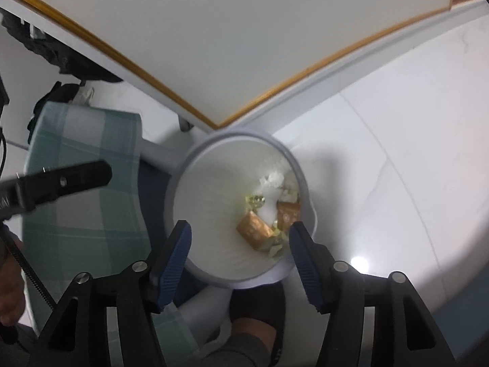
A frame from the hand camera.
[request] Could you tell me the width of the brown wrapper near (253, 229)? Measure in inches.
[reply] 2.6 in
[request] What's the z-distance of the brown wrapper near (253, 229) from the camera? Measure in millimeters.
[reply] 402 mm
